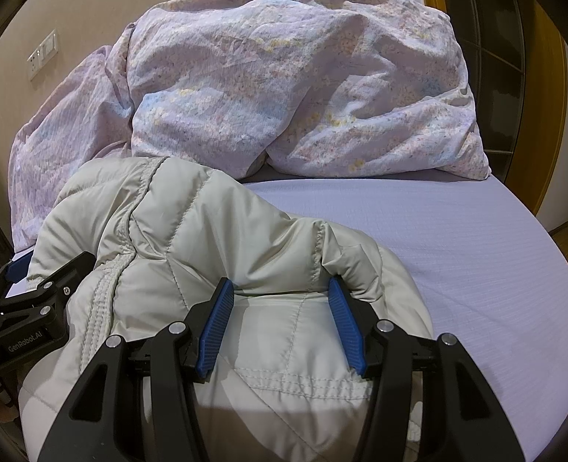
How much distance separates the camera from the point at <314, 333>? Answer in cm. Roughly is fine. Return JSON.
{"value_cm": 10}

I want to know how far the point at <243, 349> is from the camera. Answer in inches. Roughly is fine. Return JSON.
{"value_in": 4}

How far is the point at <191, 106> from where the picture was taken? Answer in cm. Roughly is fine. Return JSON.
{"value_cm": 25}

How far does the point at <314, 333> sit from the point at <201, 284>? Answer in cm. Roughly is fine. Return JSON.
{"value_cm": 6}

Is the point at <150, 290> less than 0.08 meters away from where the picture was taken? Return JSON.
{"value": false}

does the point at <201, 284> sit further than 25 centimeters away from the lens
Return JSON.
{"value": false}

